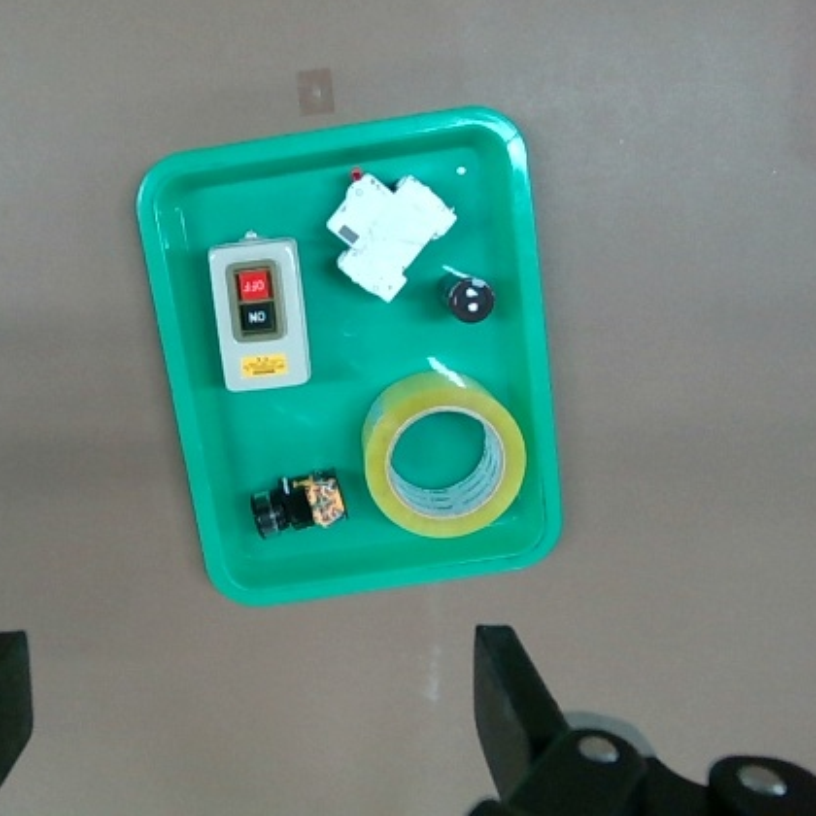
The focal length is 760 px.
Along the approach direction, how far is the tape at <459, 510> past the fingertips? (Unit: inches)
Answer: 14.1 inches
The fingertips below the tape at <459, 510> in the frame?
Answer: yes
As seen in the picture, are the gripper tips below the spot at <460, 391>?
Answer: yes
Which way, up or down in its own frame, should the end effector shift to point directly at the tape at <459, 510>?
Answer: down
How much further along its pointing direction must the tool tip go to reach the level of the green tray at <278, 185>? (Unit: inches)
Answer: 14.7 inches
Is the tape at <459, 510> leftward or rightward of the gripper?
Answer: right
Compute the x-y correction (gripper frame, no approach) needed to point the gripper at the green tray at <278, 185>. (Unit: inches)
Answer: left by 0.3 inches and up by 5.9 inches
